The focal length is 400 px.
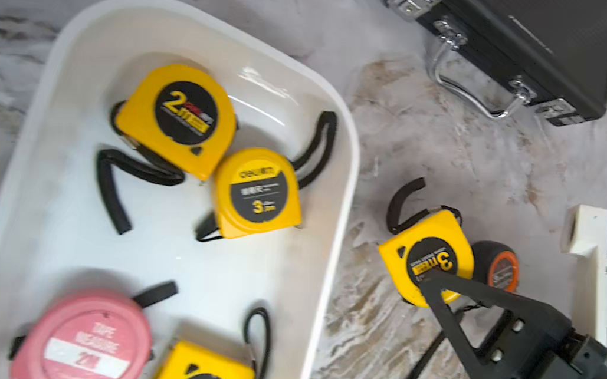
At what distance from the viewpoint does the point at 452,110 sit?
37.4 cm

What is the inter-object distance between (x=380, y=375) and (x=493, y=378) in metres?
0.14

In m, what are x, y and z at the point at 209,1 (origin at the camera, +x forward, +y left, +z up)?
(0.292, 0.061, 0.119)

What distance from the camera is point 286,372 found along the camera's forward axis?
10.14 inches

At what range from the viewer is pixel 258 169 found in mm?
272

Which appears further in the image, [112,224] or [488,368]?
[112,224]

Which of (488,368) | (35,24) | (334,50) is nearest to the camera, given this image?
(488,368)

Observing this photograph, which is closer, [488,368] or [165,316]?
[488,368]

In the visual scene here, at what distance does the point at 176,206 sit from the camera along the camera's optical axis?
280mm

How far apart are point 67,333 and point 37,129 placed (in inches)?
4.11

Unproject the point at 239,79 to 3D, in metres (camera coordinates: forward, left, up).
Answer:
(0.285, 0.040, 0.069)

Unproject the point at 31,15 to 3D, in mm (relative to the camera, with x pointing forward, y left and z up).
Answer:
(256, 147, 91)

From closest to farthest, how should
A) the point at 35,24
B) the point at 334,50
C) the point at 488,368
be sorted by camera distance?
1. the point at 488,368
2. the point at 35,24
3. the point at 334,50

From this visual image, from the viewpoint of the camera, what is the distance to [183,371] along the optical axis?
0.25m

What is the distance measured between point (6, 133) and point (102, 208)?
5.8cm

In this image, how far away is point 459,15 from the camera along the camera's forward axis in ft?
1.05

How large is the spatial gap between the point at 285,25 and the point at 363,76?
73 mm

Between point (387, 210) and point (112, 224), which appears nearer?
point (112, 224)

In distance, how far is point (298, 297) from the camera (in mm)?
271

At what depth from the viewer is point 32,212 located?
0.25 meters

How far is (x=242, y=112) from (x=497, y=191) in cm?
27.4

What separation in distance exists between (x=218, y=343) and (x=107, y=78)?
0.17 meters

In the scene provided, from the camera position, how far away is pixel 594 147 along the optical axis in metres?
0.47
